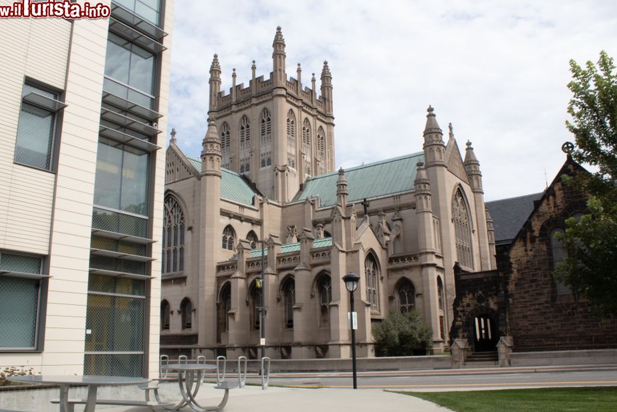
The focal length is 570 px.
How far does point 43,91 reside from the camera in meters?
15.7

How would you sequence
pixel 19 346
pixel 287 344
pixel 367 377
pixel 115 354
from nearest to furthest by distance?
pixel 19 346 < pixel 115 354 < pixel 367 377 < pixel 287 344

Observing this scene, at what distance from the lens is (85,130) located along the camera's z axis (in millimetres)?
16256

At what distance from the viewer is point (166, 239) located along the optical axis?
159ft

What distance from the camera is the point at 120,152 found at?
58.8ft

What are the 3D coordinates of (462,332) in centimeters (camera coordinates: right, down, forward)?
(827, 681, 3078)

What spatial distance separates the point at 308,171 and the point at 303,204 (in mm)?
9991

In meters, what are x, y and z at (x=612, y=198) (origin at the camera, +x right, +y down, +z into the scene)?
(9.45, -0.24, 17.83)

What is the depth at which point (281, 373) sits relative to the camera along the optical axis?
1342 inches

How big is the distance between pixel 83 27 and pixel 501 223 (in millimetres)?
56514

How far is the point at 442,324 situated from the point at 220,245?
1836 cm

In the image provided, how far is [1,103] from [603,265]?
17.1m

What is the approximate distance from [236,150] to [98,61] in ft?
148

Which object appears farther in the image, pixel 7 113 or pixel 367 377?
pixel 367 377

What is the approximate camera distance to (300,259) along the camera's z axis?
135ft

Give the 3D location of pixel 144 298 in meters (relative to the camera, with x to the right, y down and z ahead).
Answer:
(-5.08, 2.86, 17.66)

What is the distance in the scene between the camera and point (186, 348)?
147 feet

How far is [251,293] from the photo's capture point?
4400 cm

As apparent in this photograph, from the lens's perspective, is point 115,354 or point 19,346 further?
point 115,354

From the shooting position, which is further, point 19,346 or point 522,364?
point 522,364

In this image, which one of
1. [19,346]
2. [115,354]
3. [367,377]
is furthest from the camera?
[367,377]

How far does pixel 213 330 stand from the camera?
1734 inches

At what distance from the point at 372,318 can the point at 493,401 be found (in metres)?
28.6
